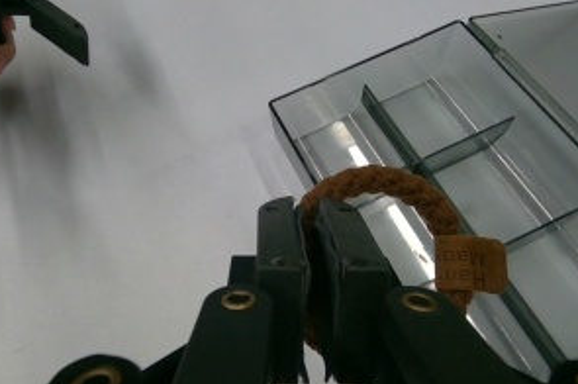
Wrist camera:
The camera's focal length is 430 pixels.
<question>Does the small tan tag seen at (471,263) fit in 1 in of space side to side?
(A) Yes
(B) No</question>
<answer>A</answer>
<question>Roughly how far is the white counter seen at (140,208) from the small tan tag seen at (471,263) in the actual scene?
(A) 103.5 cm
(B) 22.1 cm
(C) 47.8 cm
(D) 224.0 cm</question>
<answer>B</answer>
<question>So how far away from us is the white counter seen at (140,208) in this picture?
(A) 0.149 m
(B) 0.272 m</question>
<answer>B</answer>
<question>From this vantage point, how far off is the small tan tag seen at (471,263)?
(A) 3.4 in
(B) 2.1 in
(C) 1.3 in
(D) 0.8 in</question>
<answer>A</answer>
